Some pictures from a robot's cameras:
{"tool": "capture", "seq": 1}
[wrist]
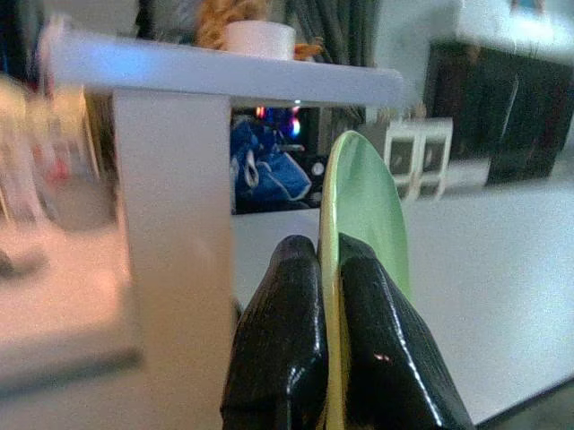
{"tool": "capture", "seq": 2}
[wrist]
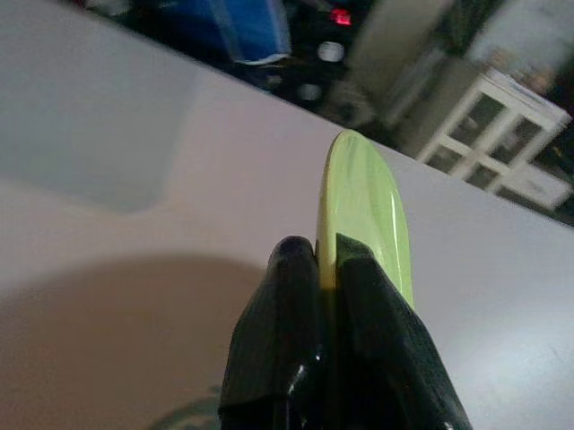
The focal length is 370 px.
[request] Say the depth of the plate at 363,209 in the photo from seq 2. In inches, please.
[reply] The depth is 7.7 inches.
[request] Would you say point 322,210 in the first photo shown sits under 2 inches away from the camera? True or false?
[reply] false
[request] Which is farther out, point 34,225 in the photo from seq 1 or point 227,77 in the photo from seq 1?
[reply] Point 34,225 in the photo from seq 1 is the more distant one.
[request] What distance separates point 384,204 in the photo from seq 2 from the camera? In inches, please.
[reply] Looks like 8.5 inches.
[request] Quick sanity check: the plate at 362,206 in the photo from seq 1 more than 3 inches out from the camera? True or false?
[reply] true
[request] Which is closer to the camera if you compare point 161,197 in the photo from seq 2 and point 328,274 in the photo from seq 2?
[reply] Should be point 328,274 in the photo from seq 2.
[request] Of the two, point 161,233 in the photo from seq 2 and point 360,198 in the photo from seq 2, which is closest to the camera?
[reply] Point 360,198 in the photo from seq 2.
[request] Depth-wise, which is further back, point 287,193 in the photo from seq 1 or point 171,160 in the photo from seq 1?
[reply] That's point 287,193 in the photo from seq 1.
